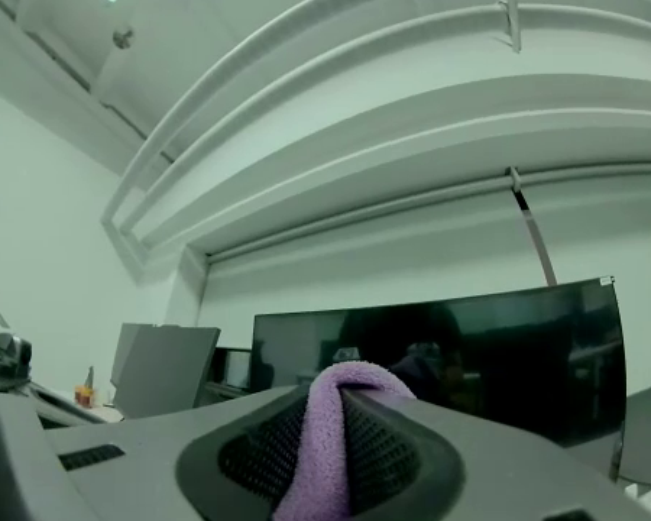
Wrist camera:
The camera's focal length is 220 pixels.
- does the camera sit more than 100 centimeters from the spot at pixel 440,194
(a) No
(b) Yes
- a
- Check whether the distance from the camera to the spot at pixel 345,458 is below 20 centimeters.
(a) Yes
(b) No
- a
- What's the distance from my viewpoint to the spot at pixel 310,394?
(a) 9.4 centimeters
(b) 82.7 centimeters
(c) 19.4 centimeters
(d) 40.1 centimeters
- a
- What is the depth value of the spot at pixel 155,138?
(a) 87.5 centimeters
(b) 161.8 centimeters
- a
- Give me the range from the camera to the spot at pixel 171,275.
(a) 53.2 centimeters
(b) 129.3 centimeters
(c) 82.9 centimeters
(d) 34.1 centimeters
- b
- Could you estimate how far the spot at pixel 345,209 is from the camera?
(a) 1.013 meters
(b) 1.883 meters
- a
